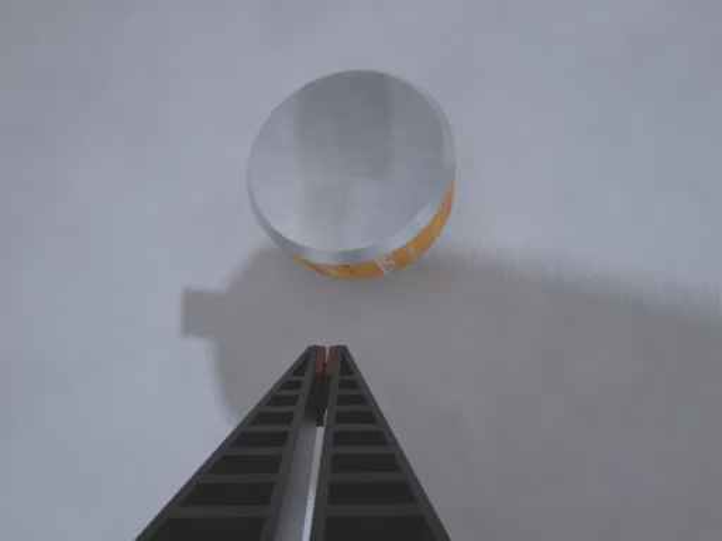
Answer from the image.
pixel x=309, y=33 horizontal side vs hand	Left.
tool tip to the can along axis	46 mm.
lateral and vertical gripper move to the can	Right: 8 mm and up: 57 mm.
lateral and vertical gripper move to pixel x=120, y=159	Left: 123 mm and up: 60 mm.
